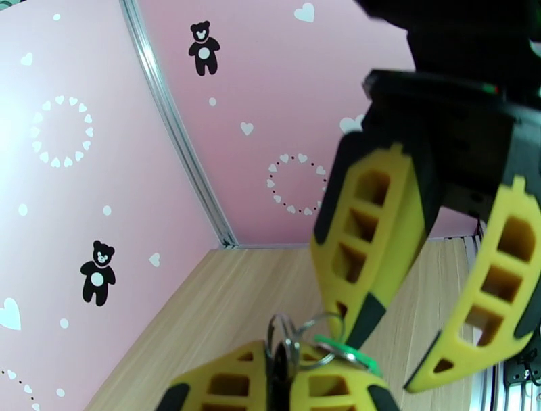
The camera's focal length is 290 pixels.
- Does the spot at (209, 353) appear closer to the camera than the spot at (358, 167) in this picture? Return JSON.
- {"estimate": false}
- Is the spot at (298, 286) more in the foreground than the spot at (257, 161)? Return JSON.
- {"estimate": true}
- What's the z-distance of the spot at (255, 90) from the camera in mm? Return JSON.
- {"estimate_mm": 609}
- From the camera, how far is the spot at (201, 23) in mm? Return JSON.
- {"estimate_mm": 553}
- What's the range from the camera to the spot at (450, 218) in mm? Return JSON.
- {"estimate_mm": 545}
